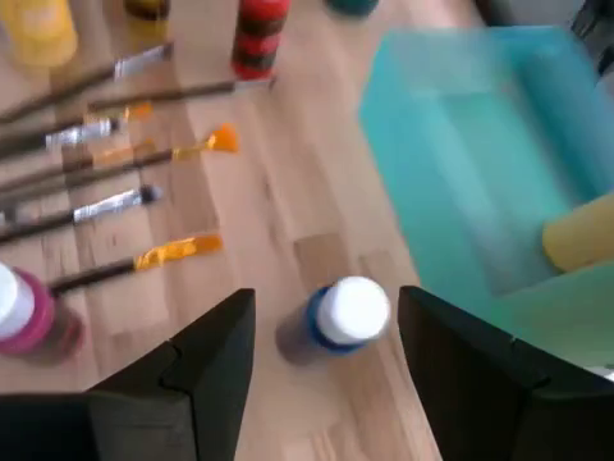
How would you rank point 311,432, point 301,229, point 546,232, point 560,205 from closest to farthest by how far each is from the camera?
point 311,432 → point 301,229 → point 546,232 → point 560,205

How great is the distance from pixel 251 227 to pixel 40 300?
141 mm

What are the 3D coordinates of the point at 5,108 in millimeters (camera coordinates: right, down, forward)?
(-200, -81, 266)

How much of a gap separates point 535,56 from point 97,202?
1.223 ft

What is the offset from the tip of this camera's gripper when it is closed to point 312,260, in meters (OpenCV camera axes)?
(-0.004, 0.002, 0.176)

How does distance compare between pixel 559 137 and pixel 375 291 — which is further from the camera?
pixel 559 137

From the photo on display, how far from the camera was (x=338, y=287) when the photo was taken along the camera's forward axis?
6.96 inches

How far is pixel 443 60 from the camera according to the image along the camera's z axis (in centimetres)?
33.5

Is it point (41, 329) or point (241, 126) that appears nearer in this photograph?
point (41, 329)

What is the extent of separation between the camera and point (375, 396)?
26.3cm

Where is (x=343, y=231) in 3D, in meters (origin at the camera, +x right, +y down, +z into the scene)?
(0.026, 0.000, 0.301)

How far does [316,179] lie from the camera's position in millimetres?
311

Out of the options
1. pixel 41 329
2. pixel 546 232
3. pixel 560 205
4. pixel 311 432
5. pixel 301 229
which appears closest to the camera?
pixel 41 329

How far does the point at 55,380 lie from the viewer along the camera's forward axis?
219 mm

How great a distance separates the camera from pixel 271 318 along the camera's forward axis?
0.864ft

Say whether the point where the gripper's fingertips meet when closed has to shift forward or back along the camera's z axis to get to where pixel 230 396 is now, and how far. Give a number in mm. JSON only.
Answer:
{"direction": "back", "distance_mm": 31}

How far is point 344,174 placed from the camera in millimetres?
319

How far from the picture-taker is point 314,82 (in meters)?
0.34

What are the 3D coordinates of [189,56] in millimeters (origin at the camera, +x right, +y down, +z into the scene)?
(-92, -136, 322)

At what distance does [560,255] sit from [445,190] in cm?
14.9

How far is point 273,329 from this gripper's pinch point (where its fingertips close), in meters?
0.16

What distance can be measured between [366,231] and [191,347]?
9.63 inches

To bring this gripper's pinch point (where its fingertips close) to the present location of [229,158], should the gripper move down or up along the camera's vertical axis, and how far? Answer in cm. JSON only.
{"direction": "up", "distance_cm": 7.1}

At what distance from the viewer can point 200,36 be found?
1.088 ft

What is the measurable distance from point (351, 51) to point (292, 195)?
0.16 m

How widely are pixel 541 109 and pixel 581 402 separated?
404 millimetres

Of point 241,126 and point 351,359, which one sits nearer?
point 351,359
